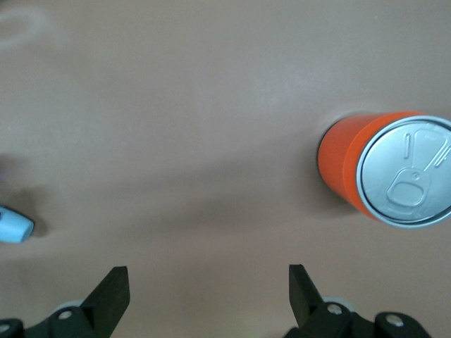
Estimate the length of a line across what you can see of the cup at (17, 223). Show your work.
Physical size ≈ 7.8 cm
Opposite edges: (17, 211), (17, 243)
Size in the image = 243 - 211 = 32 px
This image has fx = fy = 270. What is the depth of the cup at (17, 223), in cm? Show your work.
Depth = focal length × physical size / size in the image = 270 × 7.8 / 32 = 65.8 cm
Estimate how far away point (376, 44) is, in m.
0.543
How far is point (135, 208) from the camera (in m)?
0.661
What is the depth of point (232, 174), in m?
0.623
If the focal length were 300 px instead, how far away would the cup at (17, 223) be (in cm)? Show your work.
Depth = focal length × physical size / size in the image = 300 × 7.8 / 32 = 73.1 cm
